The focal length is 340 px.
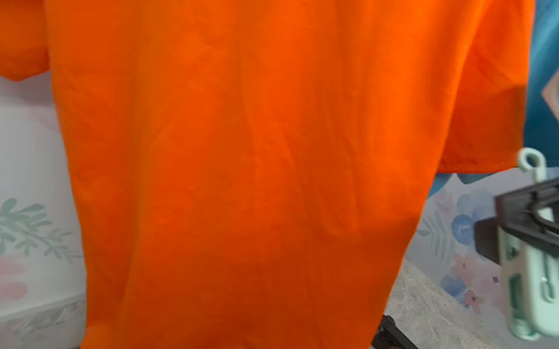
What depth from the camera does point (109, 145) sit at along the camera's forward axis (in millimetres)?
353

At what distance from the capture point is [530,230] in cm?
12.3

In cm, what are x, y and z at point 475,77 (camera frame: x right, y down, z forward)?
(14.3, -6.6, 22.6)

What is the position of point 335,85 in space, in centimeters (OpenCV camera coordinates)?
(4.3, -6.2, 24.6)

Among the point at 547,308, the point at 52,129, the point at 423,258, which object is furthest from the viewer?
the point at 423,258

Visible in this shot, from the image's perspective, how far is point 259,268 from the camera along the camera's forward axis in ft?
1.077

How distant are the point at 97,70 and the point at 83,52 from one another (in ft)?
0.055

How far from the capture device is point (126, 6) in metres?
0.301

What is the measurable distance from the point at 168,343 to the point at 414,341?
398mm

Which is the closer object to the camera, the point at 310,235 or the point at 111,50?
the point at 310,235

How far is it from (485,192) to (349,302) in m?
0.520

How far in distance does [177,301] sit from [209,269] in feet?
0.170

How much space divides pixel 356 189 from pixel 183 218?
17.2 cm

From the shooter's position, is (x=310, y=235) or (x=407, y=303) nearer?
(x=310, y=235)

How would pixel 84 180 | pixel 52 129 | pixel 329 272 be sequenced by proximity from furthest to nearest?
pixel 52 129 > pixel 84 180 > pixel 329 272

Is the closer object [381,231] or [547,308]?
[547,308]

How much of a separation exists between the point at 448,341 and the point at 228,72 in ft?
1.832

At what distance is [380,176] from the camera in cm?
23.3

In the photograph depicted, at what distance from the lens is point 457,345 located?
0.547 meters

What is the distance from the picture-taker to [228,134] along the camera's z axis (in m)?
0.294

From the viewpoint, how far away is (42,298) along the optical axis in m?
0.543

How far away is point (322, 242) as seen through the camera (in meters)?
0.277

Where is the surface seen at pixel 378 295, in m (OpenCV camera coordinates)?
(0.079, 0.090, 0.257)
